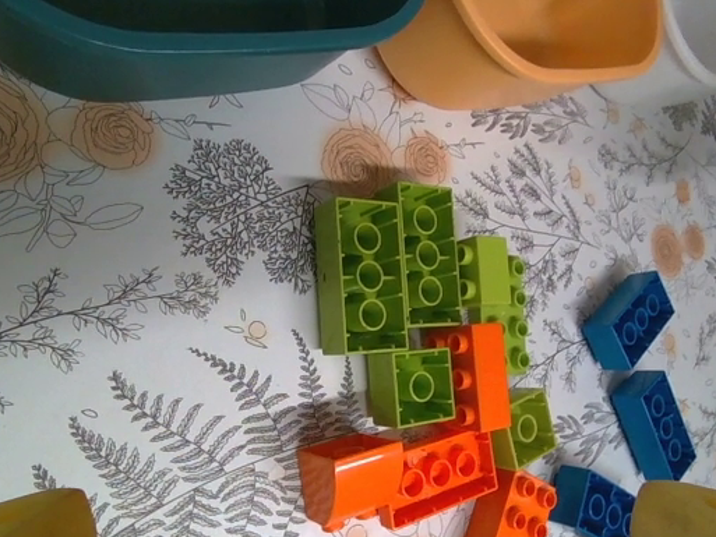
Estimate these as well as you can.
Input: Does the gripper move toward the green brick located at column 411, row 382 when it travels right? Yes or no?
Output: yes
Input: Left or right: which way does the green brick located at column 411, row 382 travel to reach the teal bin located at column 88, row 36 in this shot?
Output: left
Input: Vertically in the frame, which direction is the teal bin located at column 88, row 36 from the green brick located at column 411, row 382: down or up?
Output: up
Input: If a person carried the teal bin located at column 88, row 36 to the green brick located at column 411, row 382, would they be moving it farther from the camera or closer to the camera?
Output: farther
